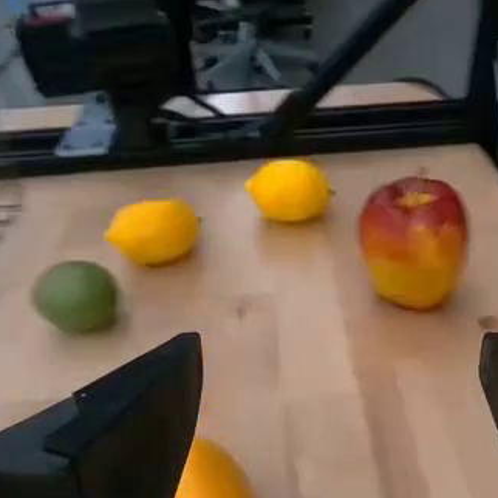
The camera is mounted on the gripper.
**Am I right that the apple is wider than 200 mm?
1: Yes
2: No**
2: No

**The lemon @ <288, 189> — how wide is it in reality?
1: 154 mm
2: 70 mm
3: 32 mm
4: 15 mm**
2: 70 mm

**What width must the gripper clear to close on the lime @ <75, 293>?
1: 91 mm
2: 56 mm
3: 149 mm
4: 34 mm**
2: 56 mm

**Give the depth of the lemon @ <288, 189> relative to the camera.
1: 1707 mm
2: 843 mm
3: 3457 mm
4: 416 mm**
4: 416 mm

